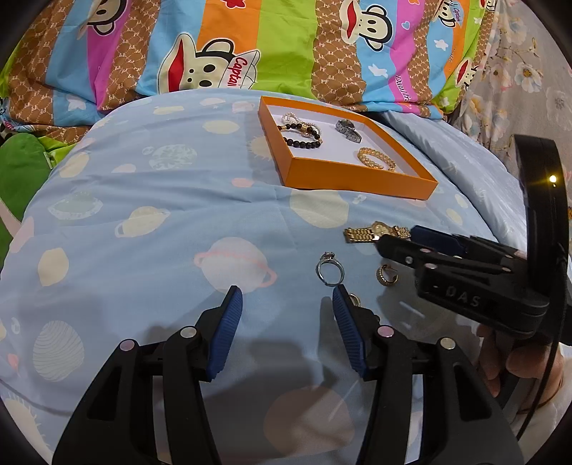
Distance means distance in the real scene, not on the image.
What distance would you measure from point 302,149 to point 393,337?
23.6cm

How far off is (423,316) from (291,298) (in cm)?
10.6

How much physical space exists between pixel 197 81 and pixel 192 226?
0.379 metres

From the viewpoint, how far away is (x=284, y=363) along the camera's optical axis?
0.103 meters

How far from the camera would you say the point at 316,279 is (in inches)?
5.59

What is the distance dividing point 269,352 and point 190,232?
9.5 centimetres

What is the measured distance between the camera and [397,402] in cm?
4.1

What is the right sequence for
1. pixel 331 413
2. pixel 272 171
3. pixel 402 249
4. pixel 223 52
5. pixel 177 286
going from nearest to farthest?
1. pixel 331 413
2. pixel 177 286
3. pixel 402 249
4. pixel 272 171
5. pixel 223 52

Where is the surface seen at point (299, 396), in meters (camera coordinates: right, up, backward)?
(0.007, -0.085, -0.092)

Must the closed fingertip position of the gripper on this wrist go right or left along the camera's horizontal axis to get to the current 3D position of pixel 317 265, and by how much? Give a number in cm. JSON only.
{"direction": "right", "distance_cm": 2.2}

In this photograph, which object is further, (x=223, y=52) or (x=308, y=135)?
(x=223, y=52)

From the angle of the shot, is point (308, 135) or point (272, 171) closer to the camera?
point (272, 171)

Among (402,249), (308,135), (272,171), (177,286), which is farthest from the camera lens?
(308,135)

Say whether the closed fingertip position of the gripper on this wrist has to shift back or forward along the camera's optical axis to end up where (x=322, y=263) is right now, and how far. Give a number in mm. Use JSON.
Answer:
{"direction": "forward", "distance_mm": 20}

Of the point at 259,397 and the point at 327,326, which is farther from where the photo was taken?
the point at 327,326

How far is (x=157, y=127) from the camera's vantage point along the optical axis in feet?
0.751

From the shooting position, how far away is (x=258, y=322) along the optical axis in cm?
11.5

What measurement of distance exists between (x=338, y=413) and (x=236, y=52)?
22.17 inches

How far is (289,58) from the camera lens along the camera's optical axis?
0.387m

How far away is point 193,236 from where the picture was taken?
0.465 feet

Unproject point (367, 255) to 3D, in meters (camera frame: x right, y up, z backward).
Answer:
(0.065, -0.018, -0.165)

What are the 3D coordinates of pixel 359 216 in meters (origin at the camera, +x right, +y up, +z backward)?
(0.067, 0.015, -0.193)

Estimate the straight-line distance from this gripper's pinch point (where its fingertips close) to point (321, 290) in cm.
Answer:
2.5

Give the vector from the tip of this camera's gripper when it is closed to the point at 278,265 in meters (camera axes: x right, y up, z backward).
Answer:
(-0.004, 0.013, -0.012)

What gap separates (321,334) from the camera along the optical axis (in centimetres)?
11.8

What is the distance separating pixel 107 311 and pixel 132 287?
0.078 feet

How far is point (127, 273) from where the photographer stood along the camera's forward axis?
11.1 centimetres
